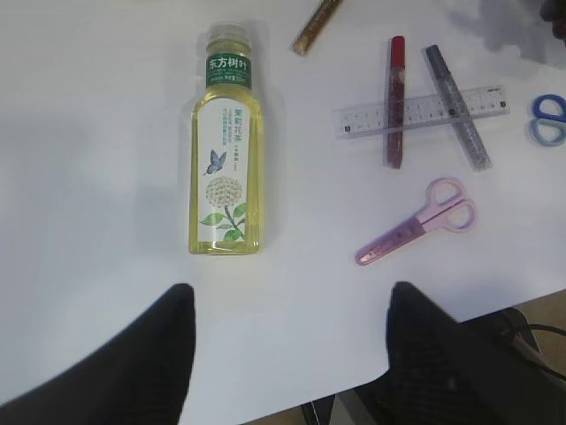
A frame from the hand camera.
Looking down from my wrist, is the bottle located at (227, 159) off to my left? yes
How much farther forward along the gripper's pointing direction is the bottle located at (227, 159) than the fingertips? 23.9 cm
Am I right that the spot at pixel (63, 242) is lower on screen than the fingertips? no
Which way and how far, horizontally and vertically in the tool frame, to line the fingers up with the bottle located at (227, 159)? left: 4.9 cm / down: 2.5 cm
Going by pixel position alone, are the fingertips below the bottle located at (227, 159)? yes
